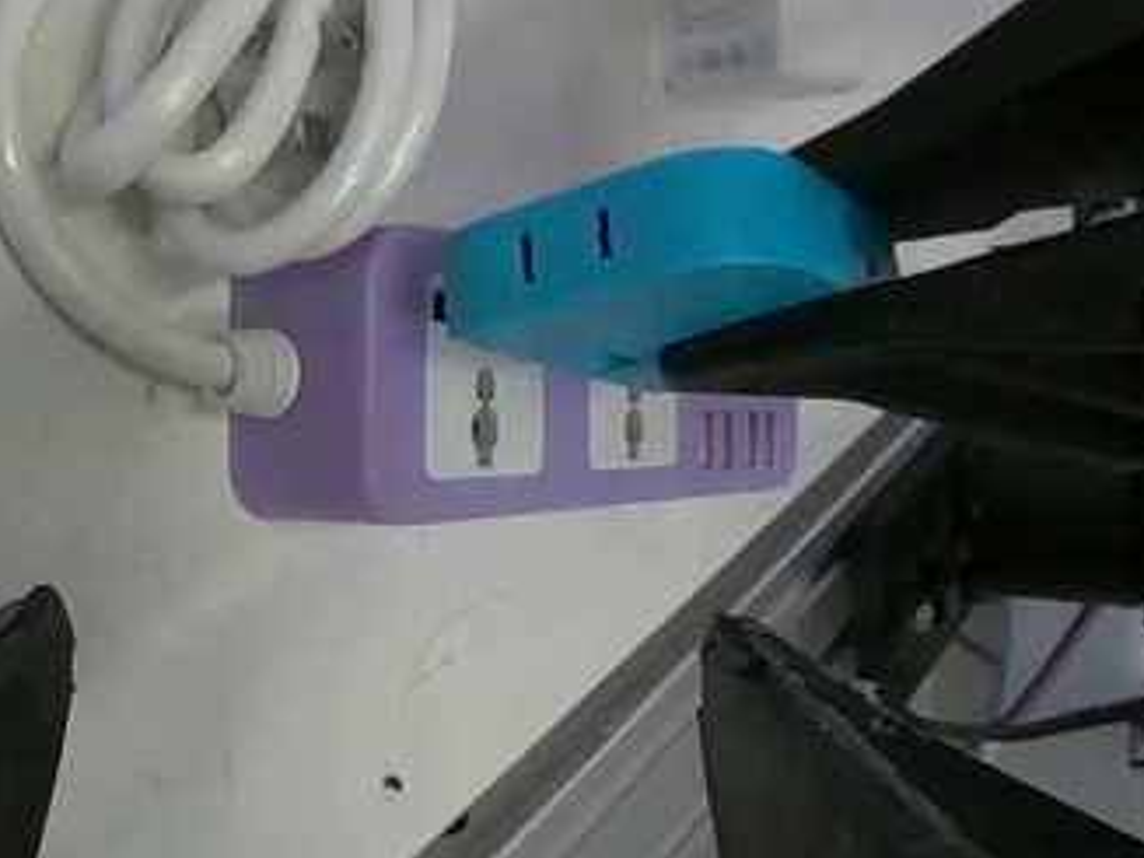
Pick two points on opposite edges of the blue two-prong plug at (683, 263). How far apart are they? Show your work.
True size ~ 5.9 cm
Edge pixels: (465, 339), (859, 204)
Size in the image = sqrt((859 - 465)**2 + (339 - 204)**2) = 416 px
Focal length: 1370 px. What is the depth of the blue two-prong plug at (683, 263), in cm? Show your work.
Depth = focal length * true size / size in the image = 1370 * 5.9 / 416 = 19.4 cm
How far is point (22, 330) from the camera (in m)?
0.199
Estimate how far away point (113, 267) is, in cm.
20.9
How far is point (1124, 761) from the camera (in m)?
0.753
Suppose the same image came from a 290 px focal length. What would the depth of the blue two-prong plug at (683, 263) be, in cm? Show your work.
Depth = focal length * true size / size in the image = 290 * 5.9 / 416 = 4.1 cm
